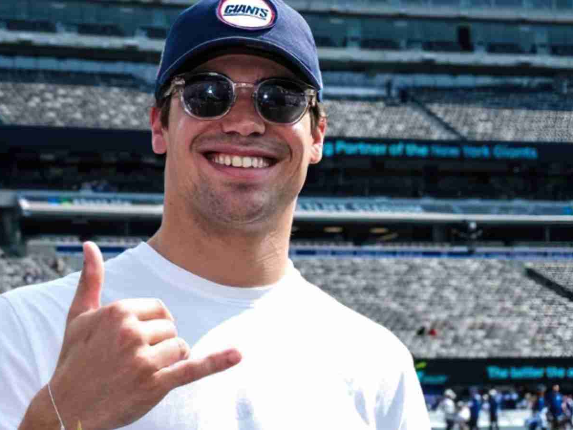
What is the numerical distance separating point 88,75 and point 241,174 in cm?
5035

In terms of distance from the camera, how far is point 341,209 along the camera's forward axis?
157ft

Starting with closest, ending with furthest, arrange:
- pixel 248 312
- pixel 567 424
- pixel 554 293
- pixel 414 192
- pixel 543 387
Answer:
pixel 248 312 → pixel 567 424 → pixel 543 387 → pixel 554 293 → pixel 414 192

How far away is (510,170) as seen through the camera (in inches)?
2064

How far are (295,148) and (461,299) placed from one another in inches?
1518

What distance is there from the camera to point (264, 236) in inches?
127

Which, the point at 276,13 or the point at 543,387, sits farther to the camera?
the point at 543,387

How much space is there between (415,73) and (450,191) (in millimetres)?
8928

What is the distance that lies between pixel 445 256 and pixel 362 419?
43717 millimetres

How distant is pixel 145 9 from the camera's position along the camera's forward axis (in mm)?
53980

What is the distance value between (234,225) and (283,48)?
1.54ft

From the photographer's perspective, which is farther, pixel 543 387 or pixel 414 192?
pixel 414 192

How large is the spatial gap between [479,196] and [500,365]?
53.3ft

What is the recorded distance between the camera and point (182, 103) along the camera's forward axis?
3246 mm

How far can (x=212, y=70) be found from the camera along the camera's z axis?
321cm

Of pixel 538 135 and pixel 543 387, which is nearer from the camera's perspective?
pixel 543 387

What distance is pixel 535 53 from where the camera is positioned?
192ft

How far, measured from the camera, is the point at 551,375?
1412 inches

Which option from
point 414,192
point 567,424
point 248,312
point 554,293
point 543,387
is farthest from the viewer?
point 414,192

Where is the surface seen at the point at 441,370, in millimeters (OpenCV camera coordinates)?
(4338, 4367, 34595)

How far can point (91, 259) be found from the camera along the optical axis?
2.50 m

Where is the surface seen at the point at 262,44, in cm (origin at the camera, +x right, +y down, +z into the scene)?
(-6, -43, 311)

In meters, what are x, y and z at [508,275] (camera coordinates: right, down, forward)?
(7.99, 2.17, 44.51)
